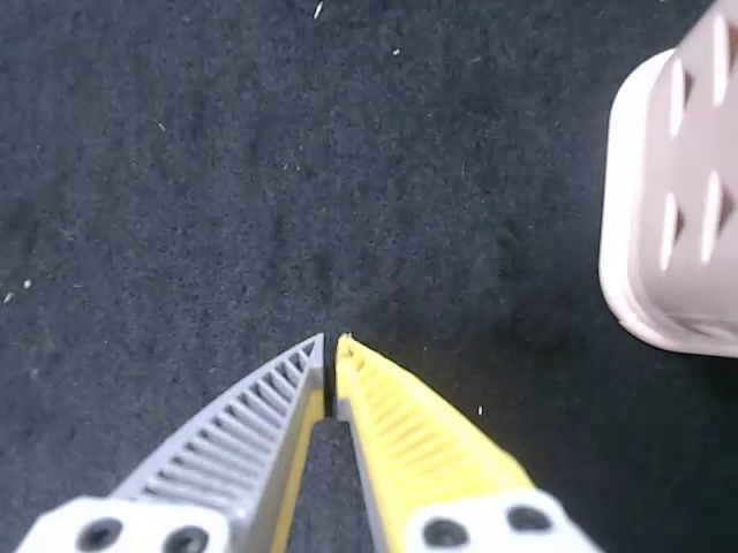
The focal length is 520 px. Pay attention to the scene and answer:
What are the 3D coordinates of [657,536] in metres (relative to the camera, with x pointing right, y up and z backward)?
(0.078, -0.069, -0.136)

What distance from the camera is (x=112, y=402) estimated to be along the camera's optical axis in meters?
0.152

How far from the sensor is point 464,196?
14.6cm

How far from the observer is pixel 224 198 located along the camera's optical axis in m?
0.153

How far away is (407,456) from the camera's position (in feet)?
0.300

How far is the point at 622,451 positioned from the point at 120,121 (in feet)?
0.554

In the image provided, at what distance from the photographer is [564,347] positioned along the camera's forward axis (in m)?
0.141

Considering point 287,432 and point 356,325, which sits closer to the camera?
point 287,432

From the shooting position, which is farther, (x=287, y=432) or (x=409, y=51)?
(x=409, y=51)

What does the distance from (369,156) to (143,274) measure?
0.075 metres

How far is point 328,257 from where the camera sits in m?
0.149

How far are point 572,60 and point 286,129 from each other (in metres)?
0.081

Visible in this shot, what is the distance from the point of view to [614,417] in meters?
0.138

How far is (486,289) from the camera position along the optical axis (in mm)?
144

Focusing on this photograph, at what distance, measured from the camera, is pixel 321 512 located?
14.6 cm

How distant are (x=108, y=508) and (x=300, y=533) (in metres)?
0.085

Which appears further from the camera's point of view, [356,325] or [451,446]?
[356,325]

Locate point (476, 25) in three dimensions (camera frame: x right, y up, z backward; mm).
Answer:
(34, 68, -147)

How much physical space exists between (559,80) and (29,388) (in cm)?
17.6

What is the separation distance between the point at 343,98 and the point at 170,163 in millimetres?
54

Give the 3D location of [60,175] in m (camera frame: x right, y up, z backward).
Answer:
(-0.089, 0.028, -0.159)
